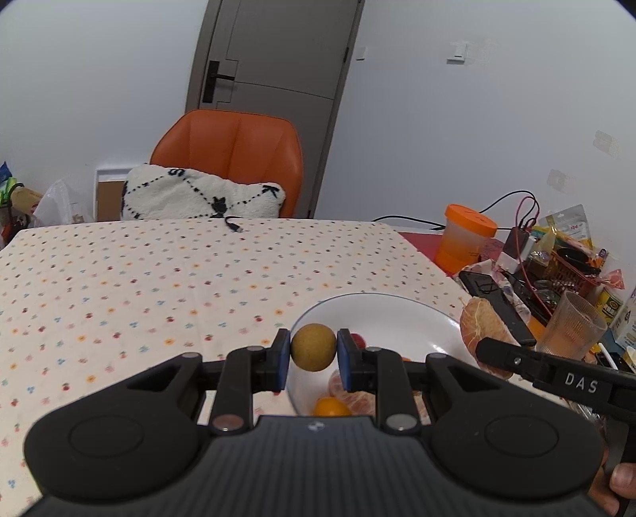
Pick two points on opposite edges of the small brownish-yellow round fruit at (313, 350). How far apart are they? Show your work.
Actual size ≈ 2.4 cm
Edges: (313, 323), (313, 371)
Apparent size = 371 − 323 = 48 px
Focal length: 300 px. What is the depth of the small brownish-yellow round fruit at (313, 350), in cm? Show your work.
Distance from the camera = focal length × actual size ÷ apparent size = 300 × 2.4 ÷ 48 = 15.0 cm
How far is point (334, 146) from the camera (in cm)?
166.0
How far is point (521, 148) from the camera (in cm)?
69.3
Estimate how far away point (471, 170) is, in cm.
88.2
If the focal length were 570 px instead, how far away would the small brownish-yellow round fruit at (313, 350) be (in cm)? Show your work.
Distance from the camera = focal length × actual size ÷ apparent size = 570 × 2.4 ÷ 48 = 28.5 cm
